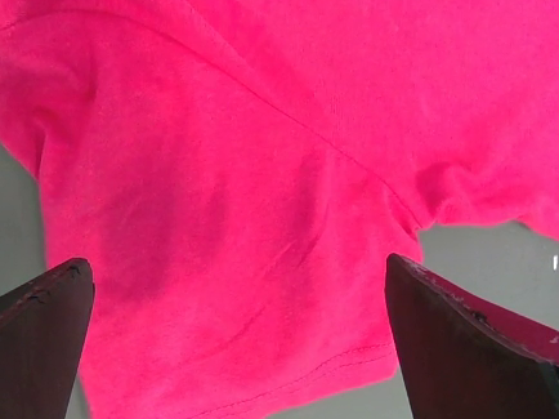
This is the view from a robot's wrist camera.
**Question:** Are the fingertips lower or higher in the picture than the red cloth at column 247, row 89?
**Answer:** lower

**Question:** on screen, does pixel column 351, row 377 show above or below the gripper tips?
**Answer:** below

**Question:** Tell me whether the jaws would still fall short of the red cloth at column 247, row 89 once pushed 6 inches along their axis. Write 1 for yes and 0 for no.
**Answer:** 0

